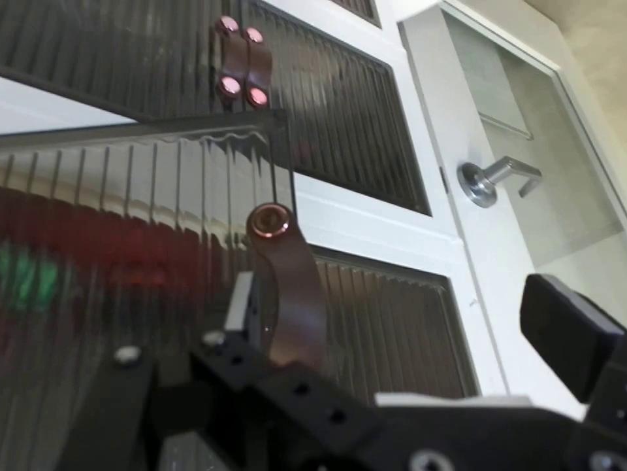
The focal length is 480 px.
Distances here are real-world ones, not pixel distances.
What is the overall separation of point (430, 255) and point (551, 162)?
104.6cm

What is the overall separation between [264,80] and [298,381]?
341mm

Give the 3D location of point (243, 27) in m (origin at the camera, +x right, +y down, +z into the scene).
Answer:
(-0.061, -0.181, 0.415)

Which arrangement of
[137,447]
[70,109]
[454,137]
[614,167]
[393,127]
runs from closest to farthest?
1. [137,447]
2. [70,109]
3. [393,127]
4. [454,137]
5. [614,167]

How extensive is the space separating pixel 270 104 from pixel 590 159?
4.077 feet

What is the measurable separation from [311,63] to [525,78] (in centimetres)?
119.5

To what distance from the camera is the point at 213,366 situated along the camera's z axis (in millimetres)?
106

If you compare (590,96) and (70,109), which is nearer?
(70,109)

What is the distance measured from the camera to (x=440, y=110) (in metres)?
0.899

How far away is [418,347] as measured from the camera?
363mm

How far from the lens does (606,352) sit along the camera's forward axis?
12.4cm

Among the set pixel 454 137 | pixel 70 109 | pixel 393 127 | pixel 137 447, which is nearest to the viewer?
pixel 137 447

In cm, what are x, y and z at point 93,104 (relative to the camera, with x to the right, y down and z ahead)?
(-14.2, -8.4, 30.5)

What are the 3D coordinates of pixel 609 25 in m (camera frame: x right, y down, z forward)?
(0.992, -0.707, 1.645)

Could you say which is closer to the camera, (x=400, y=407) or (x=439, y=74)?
(x=400, y=407)

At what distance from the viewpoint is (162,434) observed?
0.107m

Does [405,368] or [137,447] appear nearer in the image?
[137,447]

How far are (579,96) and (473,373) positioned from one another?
4.413 feet

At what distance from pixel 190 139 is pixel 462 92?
805mm

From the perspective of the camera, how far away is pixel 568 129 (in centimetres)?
140.2

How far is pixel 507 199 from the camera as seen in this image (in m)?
0.891

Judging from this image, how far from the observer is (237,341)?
0.115m

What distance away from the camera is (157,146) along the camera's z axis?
312 mm
